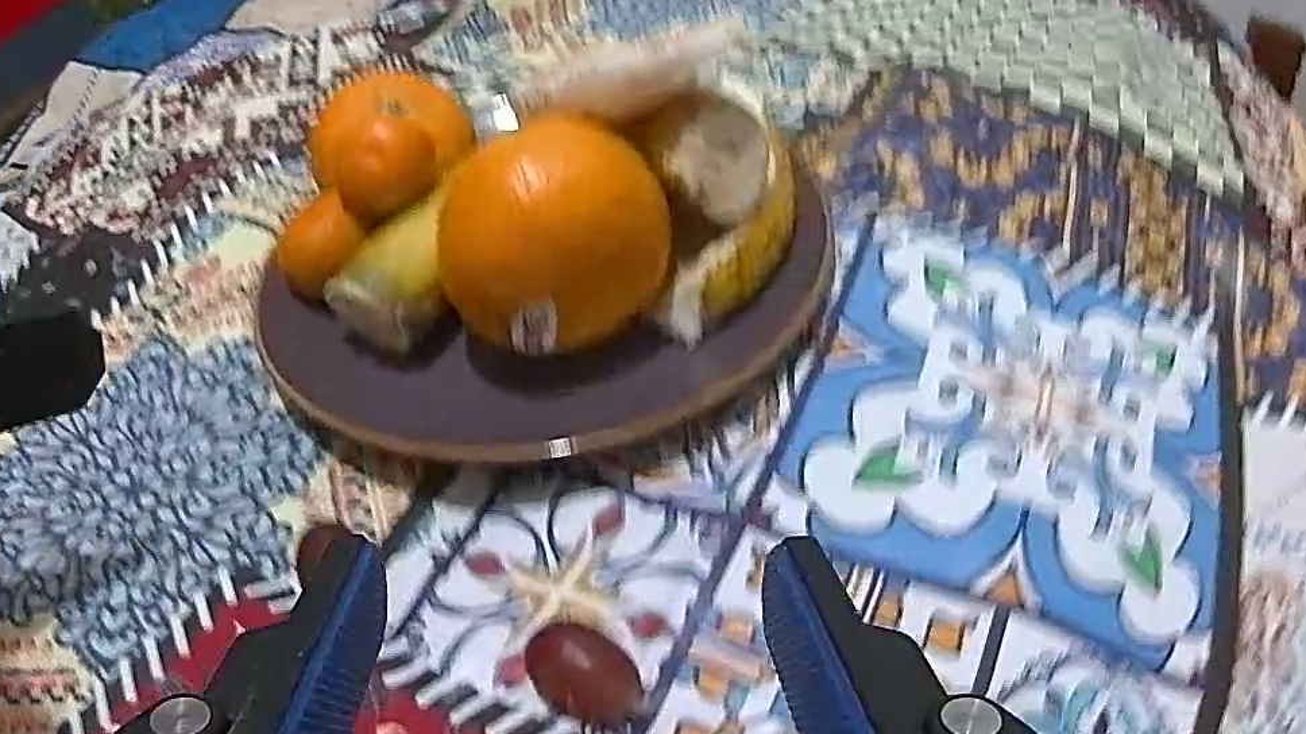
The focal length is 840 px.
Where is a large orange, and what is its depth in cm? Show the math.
Position in the image: (559, 243)
Opposite edges: (446, 293), (657, 182)
Apparent size = sqrt((657 - 446)^2 + (293 - 182)^2) = 238 px
Actual size ≈ 6.4 cm
Distance from the camera = focal length * actual size / apparent size = 840 * 6.4 / 238 = 22.6 cm
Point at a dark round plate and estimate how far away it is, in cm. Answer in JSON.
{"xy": [460, 401], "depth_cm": 23.9}
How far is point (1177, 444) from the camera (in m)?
0.19
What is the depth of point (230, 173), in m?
0.34
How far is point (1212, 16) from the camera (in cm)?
41.8
